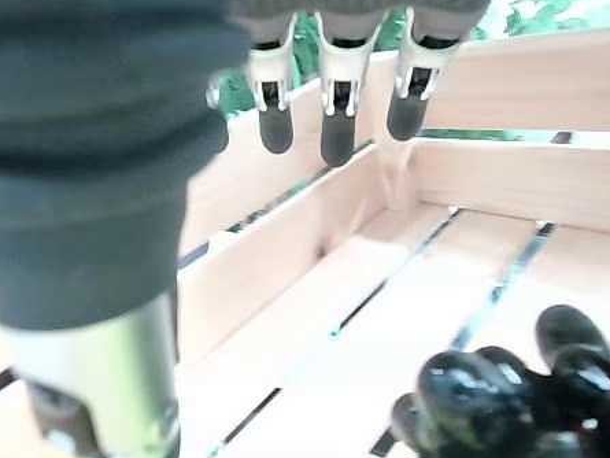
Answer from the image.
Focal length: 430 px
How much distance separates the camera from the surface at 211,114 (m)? The surface at 211,114 sits about 0.06 meters away.
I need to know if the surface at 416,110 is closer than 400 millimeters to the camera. Yes.
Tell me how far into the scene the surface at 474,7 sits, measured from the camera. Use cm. About 8 centimeters from the camera.
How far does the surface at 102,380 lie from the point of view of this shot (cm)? About 7 centimeters.
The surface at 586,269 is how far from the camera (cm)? Estimated at 30 centimeters.
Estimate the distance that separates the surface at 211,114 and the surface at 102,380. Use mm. I'd say 45 millimeters.
